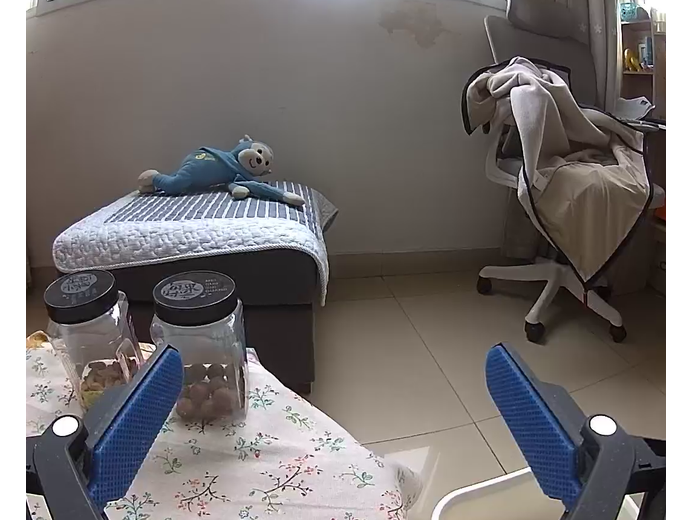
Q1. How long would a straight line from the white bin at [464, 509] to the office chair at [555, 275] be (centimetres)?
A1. About 99.6 centimetres.

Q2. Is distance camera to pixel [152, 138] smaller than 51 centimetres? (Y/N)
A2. N.

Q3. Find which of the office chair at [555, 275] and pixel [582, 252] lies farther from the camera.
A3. The office chair at [555, 275].

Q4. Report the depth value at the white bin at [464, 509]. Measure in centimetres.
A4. About 30.8 centimetres.

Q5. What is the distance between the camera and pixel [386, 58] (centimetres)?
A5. About 111.7 centimetres.

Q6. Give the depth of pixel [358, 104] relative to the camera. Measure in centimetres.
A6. About 116.1 centimetres.

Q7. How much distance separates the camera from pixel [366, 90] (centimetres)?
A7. About 114.7 centimetres.

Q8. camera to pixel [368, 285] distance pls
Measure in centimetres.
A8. About 131.7 centimetres.

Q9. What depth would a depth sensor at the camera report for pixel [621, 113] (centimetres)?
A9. About 110.9 centimetres.

